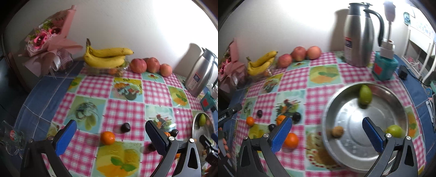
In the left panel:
Compute the depth of the dark plum at (125, 127) in camera coordinates. A rough figure will do.
It's 203 mm away.

Compute the depth of the counter at (122, 109) in camera coordinates. A rough figure will do.
It's 257 mm away.

Compute the depth of the orange at (107, 137) in camera coordinates. A rough figure will do.
It's 177 mm away.

Grasp planning: width of the dark plum at (125, 127)? A rough figure will do.
I'd say 28 mm.

